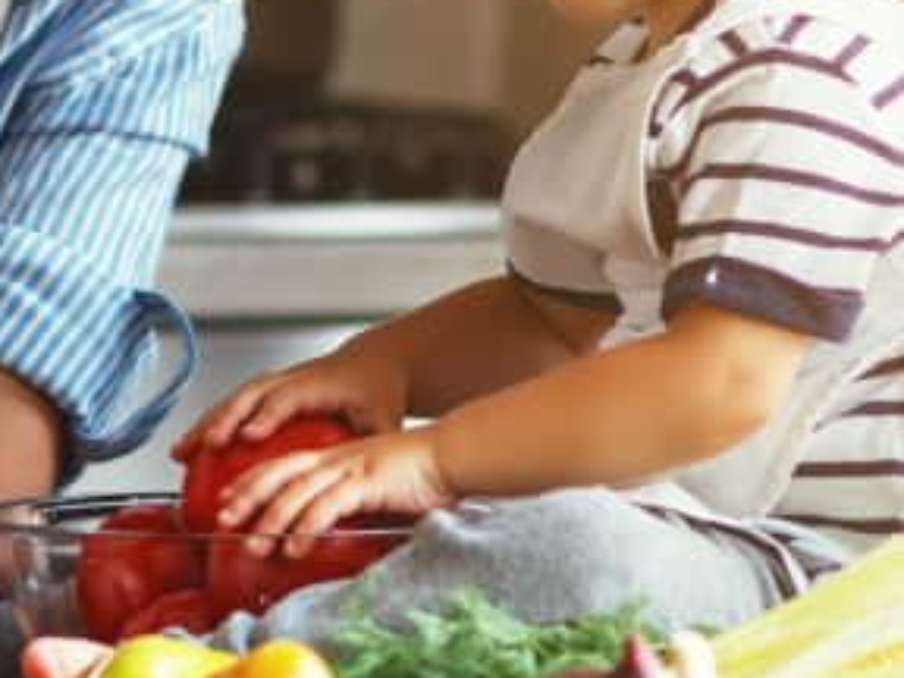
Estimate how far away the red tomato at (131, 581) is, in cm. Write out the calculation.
Endpoints: (139, 501), (139, 633)
Physical size ≈ 4.9 cm
Size in pixels = 633 - 501 = 132 px
Focal length ≈ 4870 px
Depth = focal length · physical size / size in pixels = 4870 · 4.9 / 132 = 180.8 cm
